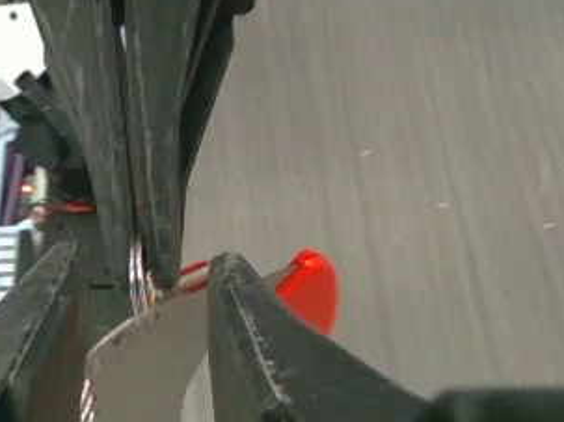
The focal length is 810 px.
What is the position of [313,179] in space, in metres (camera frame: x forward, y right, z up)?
(0.622, 0.022, 0.025)

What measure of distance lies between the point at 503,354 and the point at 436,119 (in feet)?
0.618

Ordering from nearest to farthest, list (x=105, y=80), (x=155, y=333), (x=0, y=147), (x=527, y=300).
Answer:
(x=105, y=80)
(x=155, y=333)
(x=527, y=300)
(x=0, y=147)

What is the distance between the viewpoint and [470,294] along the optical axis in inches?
22.75

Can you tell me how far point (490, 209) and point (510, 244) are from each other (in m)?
0.030

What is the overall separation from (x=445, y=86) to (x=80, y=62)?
20.84 inches

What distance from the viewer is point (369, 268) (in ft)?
1.926

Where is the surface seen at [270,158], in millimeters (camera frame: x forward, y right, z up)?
(631, -11, 41)

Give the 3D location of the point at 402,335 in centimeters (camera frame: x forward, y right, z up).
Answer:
(56.3, 7.8, -8.3)

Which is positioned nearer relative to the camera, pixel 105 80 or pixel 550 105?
pixel 105 80

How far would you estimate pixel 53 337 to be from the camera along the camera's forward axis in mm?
101

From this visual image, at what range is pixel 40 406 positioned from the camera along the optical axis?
88 millimetres

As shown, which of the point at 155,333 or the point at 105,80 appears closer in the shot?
the point at 105,80

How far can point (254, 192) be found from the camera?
2.023 ft

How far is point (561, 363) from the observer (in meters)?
0.555

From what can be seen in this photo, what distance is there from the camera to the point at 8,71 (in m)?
0.474

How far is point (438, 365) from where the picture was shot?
0.554 metres

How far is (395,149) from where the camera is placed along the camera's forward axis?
0.633 metres

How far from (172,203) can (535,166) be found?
1.620 ft

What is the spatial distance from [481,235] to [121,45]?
46.5 cm

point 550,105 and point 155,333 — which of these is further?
point 550,105

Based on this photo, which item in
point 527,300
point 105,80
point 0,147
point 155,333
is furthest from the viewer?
point 0,147

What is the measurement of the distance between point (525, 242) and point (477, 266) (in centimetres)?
4.0
